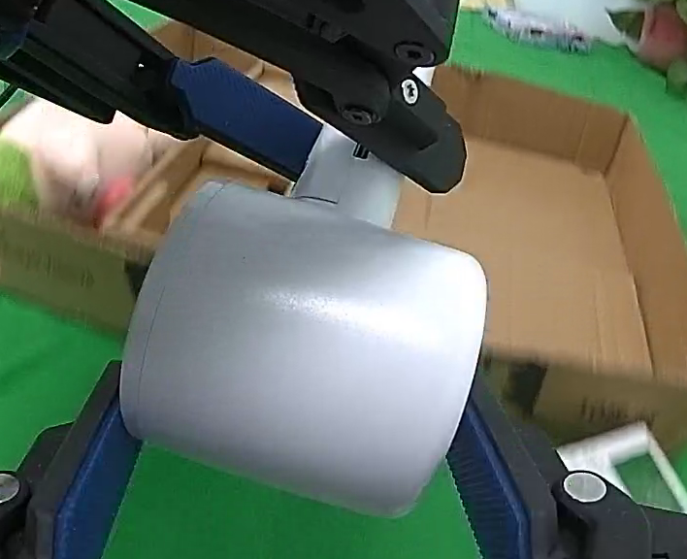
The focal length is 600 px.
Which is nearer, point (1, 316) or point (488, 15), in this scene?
point (1, 316)

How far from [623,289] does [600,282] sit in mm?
22

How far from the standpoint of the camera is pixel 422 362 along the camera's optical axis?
9.8cm

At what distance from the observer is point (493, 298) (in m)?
0.40

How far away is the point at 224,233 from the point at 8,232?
8.79 inches

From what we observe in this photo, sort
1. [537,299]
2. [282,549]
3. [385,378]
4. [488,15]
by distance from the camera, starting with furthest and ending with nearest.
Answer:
[488,15] → [537,299] → [282,549] → [385,378]

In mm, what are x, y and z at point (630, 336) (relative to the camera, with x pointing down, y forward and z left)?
(45, 390, -203)

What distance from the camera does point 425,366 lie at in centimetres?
9.8

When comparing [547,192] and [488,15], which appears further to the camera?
[488,15]

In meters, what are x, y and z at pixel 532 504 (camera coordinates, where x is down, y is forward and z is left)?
(0.033, 0.081, -0.028)

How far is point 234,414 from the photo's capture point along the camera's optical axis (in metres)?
0.10

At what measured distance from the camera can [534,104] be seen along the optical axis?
0.54m

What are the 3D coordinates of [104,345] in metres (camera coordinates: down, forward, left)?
(0.038, 0.302, 0.127)

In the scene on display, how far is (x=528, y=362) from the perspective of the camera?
257 mm

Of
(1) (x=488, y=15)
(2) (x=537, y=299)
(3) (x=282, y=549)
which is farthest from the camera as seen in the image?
(1) (x=488, y=15)

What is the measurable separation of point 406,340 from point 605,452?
8.99 inches

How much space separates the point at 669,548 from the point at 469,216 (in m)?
0.41

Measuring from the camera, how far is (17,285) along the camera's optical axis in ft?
0.96

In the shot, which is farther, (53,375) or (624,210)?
(624,210)

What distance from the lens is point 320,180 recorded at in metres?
0.13

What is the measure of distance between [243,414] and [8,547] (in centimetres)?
4.4

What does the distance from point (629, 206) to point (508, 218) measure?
120mm

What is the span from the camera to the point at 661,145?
0.71 m
